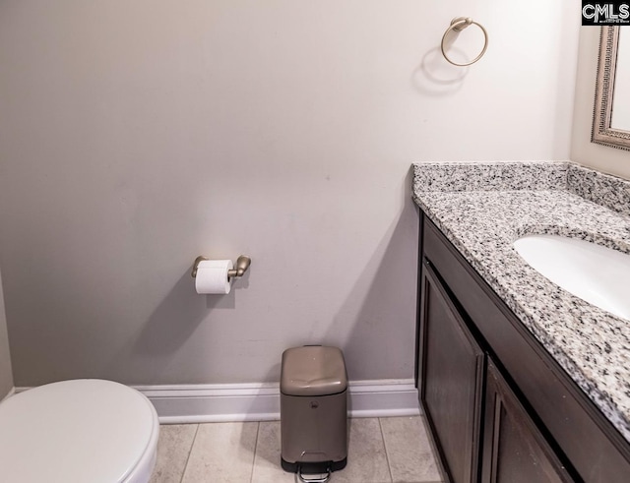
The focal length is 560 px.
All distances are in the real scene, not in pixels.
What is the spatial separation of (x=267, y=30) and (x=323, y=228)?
0.63m

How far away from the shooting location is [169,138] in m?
1.75

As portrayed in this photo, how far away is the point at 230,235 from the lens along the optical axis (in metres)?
1.84

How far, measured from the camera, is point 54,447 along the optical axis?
3.88 ft

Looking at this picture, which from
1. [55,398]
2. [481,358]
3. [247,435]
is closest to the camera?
[481,358]

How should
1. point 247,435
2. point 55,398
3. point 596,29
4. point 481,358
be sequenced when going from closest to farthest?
point 481,358 → point 55,398 → point 596,29 → point 247,435

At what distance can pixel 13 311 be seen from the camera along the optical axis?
1.90 m

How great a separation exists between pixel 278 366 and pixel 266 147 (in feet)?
2.49

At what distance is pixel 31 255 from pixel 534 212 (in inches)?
60.9

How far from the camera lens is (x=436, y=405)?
159 cm

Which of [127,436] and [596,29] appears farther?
[596,29]

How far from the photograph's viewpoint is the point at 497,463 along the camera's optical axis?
3.53 ft

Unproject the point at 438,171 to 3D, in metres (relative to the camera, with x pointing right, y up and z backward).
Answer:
(0.38, 0.22, -1.75)

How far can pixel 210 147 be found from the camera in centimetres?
176

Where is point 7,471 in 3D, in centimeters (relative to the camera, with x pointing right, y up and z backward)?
(-61, -45, -111)

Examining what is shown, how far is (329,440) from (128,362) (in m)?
0.75

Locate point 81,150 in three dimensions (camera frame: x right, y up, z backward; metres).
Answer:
(-0.73, 0.28, -1.75)

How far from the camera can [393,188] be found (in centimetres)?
180

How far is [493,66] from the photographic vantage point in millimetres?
1699

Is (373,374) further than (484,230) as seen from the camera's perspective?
Yes

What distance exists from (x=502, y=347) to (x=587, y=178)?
84 centimetres

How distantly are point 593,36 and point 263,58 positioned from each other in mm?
951

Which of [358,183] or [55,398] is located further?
[358,183]
